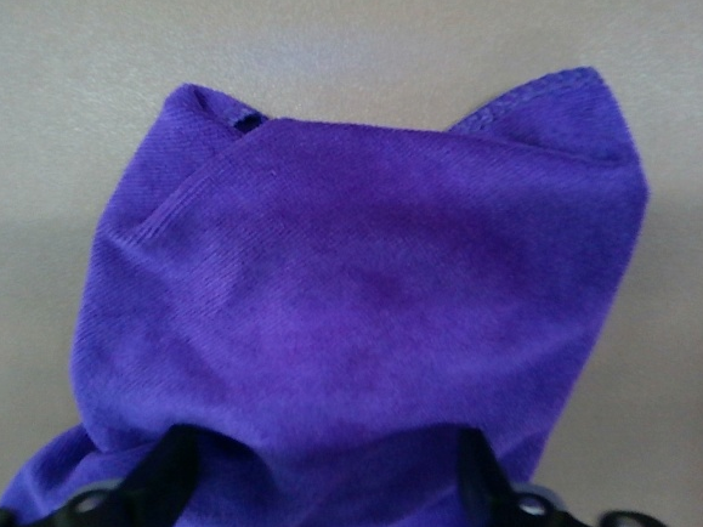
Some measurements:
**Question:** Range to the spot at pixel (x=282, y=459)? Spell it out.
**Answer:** thirteen centimetres

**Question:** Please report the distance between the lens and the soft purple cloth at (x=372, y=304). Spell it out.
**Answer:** thirteen centimetres

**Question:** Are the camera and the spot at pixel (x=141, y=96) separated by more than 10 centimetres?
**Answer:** yes

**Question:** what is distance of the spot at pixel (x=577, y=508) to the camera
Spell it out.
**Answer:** sixteen centimetres

